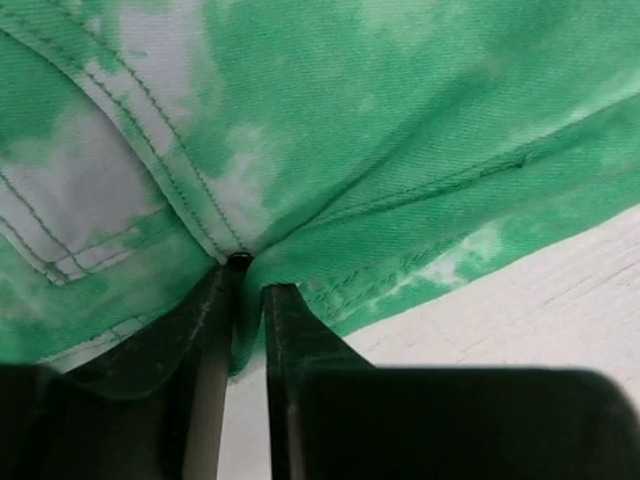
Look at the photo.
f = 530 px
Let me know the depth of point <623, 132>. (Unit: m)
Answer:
0.146 m
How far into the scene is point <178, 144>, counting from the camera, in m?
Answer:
0.127 m
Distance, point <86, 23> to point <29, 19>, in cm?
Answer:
1.1 cm
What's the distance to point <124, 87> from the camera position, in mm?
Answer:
117 mm
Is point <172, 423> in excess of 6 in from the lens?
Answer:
No
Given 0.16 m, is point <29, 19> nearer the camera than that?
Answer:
Yes
